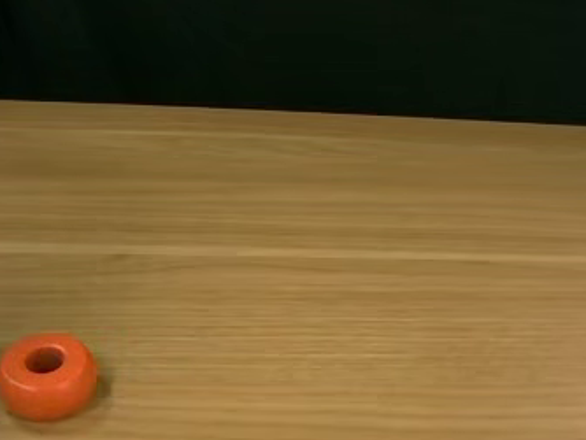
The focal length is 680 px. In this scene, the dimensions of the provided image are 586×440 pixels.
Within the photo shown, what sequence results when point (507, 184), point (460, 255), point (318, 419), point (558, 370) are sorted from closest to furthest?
point (318, 419) < point (558, 370) < point (460, 255) < point (507, 184)

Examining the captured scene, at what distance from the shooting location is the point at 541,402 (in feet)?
1.076

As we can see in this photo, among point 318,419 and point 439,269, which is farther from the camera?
point 439,269

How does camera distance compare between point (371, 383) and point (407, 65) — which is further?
point (407, 65)

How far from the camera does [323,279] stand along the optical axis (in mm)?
401

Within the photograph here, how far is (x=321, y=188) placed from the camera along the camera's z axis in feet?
1.648

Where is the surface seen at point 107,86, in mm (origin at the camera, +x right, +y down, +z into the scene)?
(-194, -139, 723)

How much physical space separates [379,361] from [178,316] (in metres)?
0.108

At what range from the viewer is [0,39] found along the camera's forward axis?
0.697m

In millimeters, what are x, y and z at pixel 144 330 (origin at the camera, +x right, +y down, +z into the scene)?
(-76, 57, 343)

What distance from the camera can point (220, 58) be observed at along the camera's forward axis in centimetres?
71.4

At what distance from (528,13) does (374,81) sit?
0.160 metres

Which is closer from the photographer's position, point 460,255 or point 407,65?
point 460,255

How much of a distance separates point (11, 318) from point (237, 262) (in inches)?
5.23

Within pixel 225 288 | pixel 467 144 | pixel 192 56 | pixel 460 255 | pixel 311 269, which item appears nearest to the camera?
pixel 225 288

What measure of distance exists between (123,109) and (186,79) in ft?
0.475

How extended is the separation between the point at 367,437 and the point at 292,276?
0.127 metres

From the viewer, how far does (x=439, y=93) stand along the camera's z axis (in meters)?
0.739

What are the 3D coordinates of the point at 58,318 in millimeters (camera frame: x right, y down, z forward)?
(-122, 51, 344)

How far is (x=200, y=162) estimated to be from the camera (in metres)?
0.521

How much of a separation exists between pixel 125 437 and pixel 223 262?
5.74 inches

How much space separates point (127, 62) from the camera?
712mm

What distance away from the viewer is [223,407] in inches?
11.89
